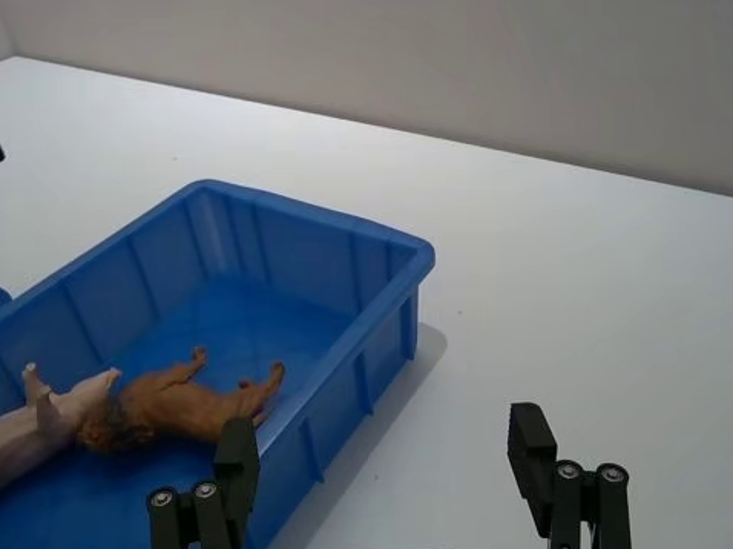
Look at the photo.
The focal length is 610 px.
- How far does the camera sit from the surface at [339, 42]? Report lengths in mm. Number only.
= 575
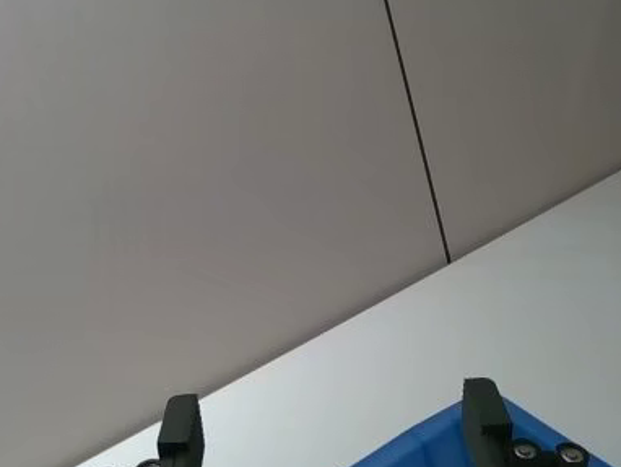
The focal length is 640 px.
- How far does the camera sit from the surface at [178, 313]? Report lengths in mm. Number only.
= 533
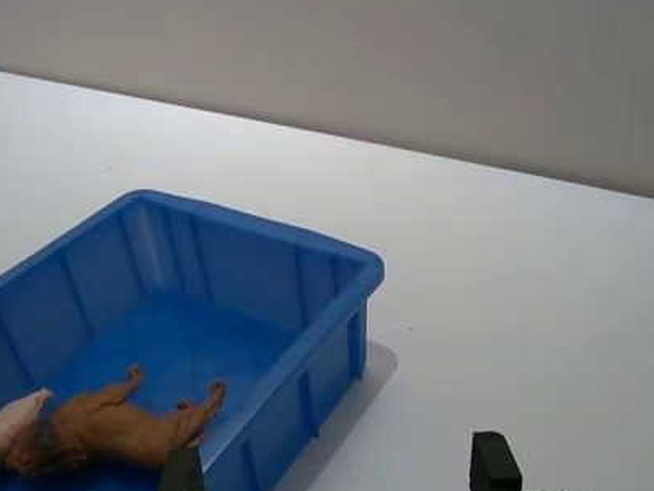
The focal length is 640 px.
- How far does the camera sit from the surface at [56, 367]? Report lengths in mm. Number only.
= 366
